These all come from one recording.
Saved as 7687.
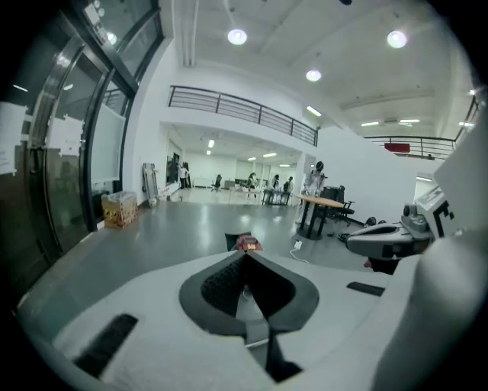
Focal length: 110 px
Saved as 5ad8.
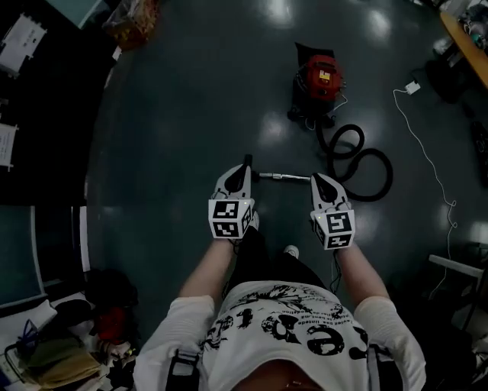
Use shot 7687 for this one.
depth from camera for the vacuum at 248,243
3.1ft.
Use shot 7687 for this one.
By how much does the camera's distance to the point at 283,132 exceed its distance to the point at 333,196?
2.4ft.
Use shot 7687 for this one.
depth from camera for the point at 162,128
9.7ft.
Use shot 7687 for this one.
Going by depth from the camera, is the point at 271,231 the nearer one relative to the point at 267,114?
Yes.
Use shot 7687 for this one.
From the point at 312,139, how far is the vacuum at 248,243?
19.7ft.
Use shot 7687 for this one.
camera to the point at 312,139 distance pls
15.8ft.
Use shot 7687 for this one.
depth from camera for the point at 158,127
8.5ft.
